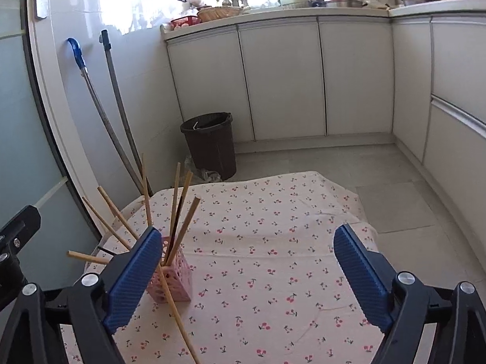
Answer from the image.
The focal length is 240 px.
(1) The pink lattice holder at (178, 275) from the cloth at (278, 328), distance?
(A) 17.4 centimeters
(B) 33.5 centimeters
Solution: (A)
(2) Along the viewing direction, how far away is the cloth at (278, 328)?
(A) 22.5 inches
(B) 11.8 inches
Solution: (B)
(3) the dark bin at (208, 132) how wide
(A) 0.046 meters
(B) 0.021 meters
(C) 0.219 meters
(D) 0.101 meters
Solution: (C)
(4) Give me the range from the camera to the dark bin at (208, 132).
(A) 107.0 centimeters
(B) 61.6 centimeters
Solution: (A)
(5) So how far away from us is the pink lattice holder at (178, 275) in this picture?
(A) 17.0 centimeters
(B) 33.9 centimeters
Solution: (B)
